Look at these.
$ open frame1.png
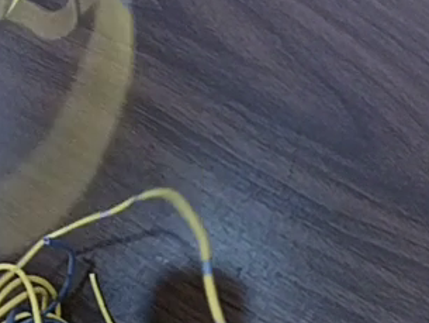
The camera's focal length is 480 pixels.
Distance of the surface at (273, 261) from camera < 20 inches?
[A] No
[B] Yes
B

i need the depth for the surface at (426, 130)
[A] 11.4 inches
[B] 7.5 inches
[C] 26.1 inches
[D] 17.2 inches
B

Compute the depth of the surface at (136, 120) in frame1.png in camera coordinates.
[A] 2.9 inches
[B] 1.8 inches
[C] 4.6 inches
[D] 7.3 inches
D

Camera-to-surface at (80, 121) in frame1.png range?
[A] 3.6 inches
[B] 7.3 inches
B

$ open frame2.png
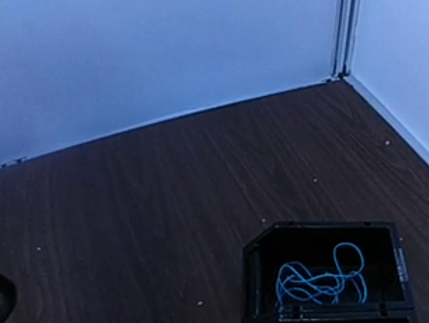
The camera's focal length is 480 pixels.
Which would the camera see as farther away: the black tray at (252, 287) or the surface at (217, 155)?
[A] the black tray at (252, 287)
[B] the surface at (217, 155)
B

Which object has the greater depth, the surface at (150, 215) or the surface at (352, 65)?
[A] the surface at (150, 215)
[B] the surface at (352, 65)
B

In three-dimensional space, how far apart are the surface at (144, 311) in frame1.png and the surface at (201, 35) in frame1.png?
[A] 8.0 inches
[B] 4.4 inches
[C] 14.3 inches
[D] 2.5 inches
B

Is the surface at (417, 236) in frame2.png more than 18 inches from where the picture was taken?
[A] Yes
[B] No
A

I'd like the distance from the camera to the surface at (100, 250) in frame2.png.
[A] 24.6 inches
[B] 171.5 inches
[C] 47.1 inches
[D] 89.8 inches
A

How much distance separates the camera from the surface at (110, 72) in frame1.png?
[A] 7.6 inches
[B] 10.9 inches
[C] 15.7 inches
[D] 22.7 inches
A

